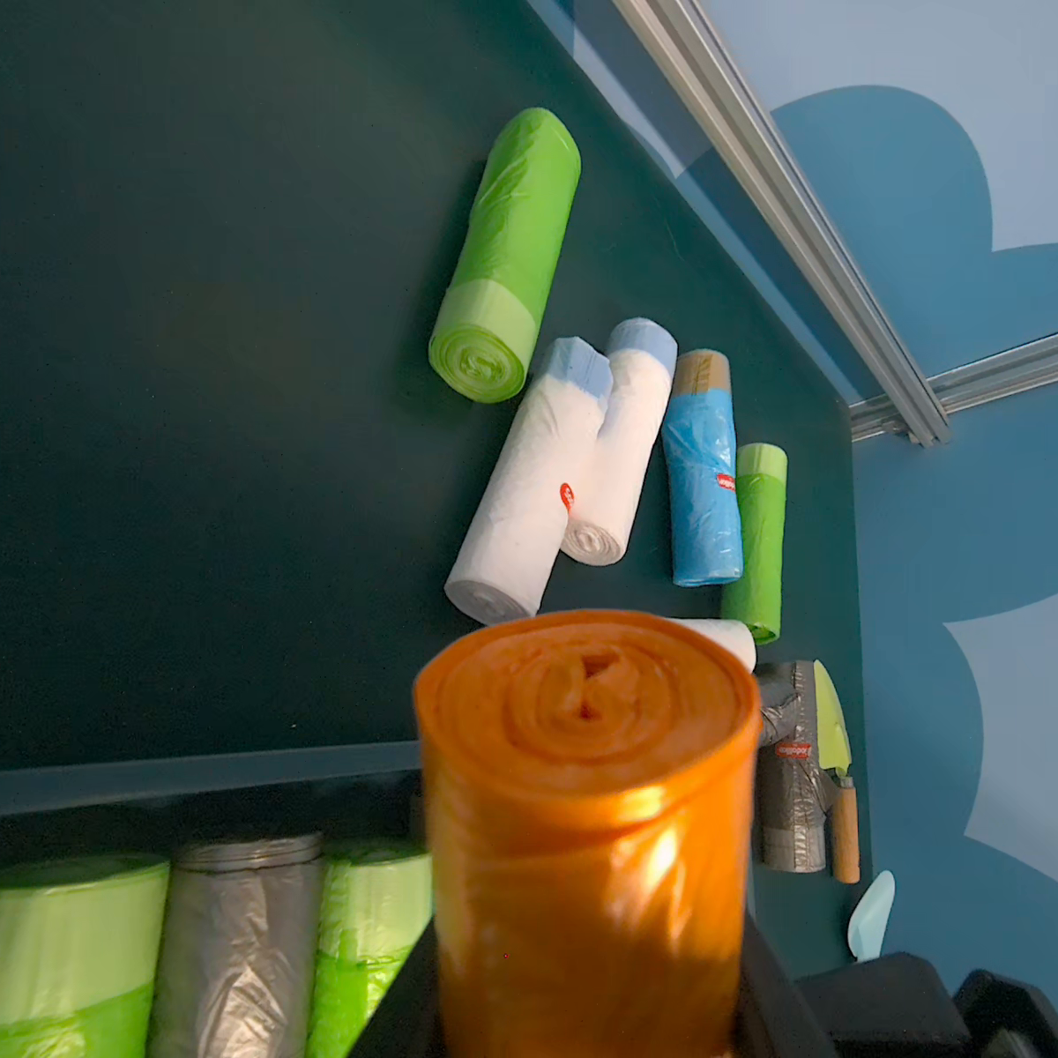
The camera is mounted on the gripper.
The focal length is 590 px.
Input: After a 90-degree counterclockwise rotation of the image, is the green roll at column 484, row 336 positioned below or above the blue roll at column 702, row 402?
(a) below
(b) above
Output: (a)
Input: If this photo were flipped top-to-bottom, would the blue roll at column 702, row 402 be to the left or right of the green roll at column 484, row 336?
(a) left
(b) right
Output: (b)
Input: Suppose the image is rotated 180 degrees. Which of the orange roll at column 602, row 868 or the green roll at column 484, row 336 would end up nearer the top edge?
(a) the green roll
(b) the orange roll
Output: (b)
